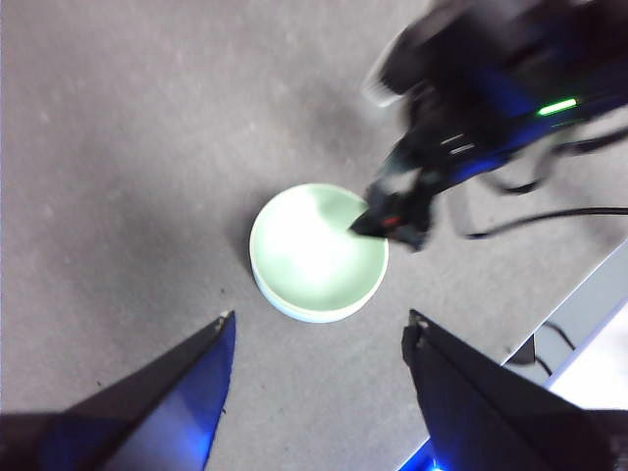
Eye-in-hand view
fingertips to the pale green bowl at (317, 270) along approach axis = 13.4 inches.
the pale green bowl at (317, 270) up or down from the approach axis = Down.
